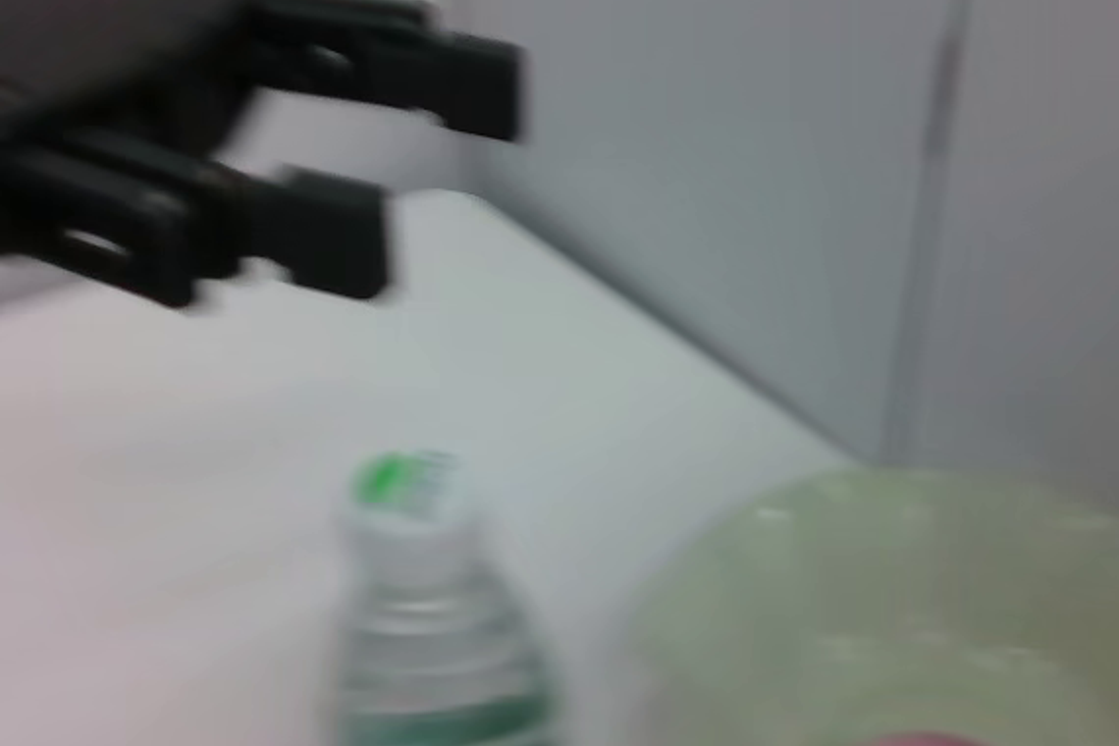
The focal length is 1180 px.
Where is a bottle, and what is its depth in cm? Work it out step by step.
Position in the image: (442, 703)
Opposite edges: (344, 635), (532, 635)
Span in the image = 532 − 344 = 188 px
Physical span ≈ 4.6 cm
Distance from the camera = focal length × physical span ÷ span in the image = 1180 × 4.6 ÷ 188 = 28.9 cm
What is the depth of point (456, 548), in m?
0.265
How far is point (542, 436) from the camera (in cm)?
56.8
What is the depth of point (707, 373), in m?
0.616
